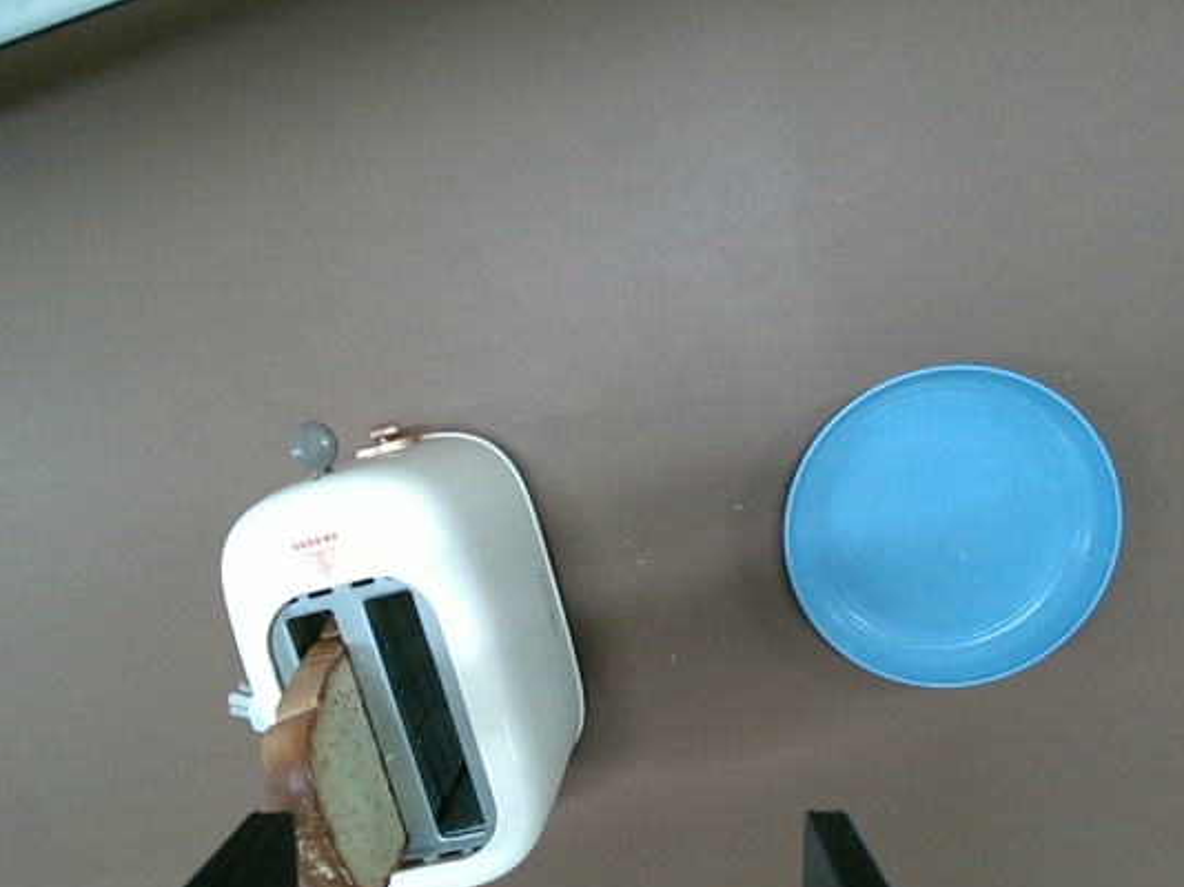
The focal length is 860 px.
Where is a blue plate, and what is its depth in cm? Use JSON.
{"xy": [952, 526], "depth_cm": 53.4}
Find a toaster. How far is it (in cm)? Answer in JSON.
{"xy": [411, 544], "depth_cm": 40.6}
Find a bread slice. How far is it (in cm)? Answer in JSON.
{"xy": [327, 777], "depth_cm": 36.7}
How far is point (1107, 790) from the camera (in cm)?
56.1
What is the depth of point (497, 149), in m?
0.521
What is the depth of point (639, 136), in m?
0.512
